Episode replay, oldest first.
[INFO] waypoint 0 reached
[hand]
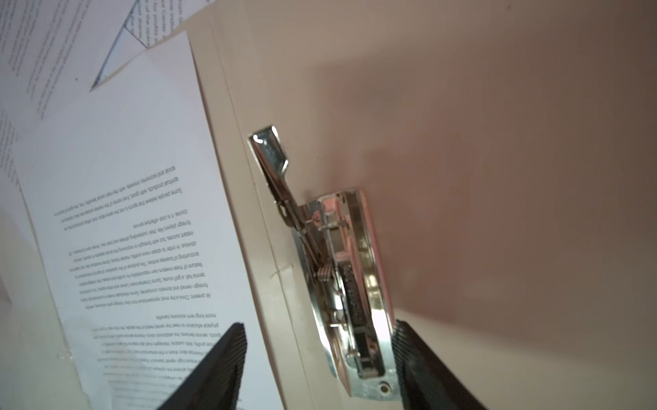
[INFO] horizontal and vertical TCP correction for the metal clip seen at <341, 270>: 1.2 centimetres right; 1.8 centimetres up
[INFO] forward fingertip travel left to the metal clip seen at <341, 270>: 1.6 centimetres
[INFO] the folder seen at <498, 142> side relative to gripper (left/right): Right
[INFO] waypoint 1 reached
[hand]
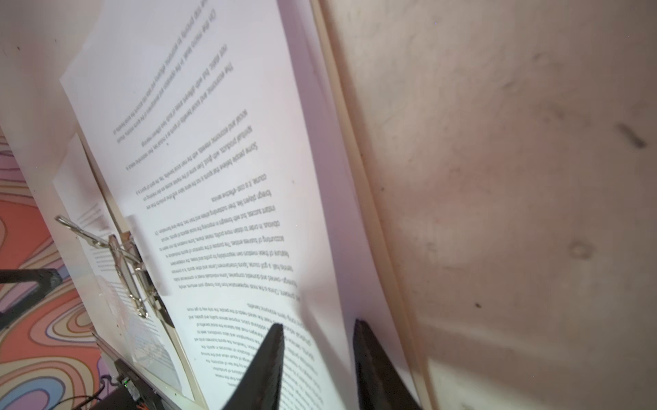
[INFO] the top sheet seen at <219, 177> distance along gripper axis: 5.1 centimetres
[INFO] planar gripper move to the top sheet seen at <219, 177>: 4.9 centimetres left; 4.5 centimetres up
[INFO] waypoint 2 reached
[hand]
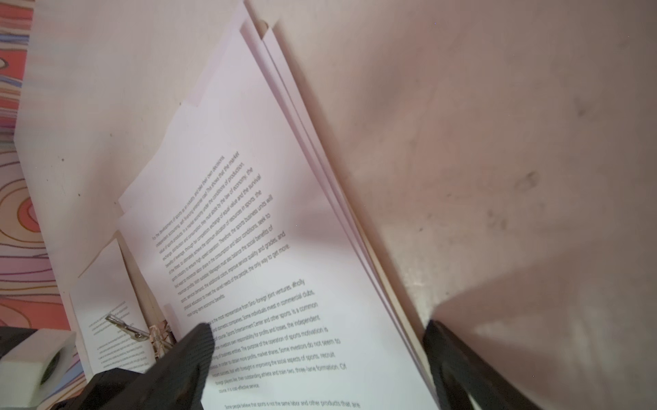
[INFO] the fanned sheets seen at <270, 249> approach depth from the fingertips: 5.1 centimetres
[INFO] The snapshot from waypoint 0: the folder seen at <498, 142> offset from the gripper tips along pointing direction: 2.9 centimetres
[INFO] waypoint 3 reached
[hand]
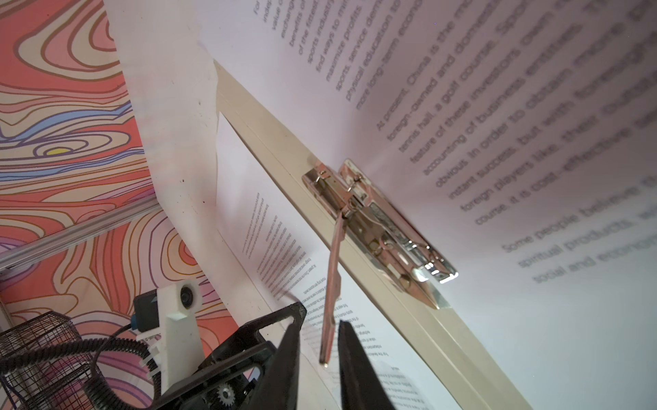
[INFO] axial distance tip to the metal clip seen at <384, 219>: 4.2 centimetres
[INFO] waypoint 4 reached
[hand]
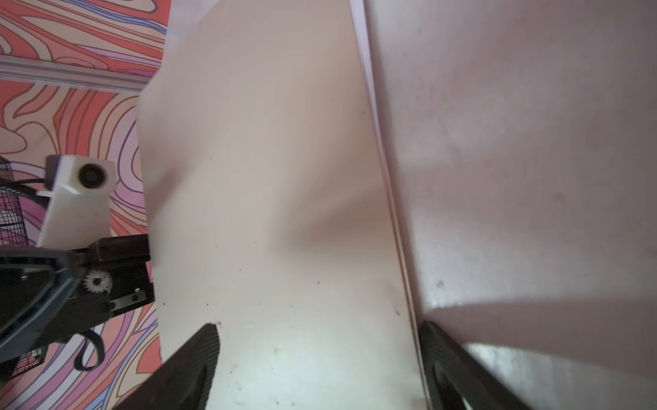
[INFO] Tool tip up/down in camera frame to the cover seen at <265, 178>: Up
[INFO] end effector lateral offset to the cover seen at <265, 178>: 2.8 centimetres left
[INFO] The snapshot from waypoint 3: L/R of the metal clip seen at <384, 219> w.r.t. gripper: Right
